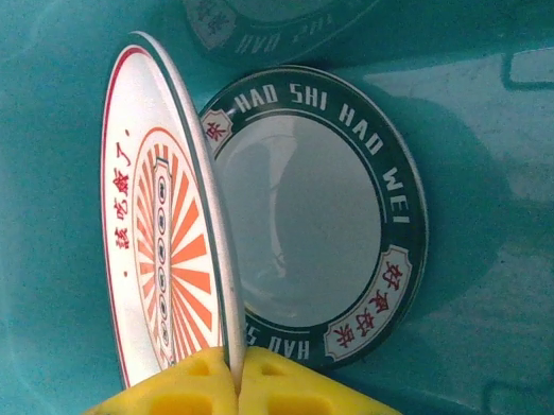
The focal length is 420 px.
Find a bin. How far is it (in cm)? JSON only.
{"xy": [26, 90], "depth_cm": 24.5}
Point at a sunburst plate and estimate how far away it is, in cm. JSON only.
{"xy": [163, 251], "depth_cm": 16.3}
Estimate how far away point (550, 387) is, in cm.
18.7
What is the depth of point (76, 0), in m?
0.15
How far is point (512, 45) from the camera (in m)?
0.18
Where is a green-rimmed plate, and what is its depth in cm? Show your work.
Location: (322, 228)
Endpoints: (293, 66), (355, 359)
Size in pixels = sqrt((355 - 293)^2 + (359 - 66)^2) = 299 px
Actual size: about 16.4 cm
Distance = focal length * actual size / size in pixels = 420 * 16.4 / 299 = 23.0 cm
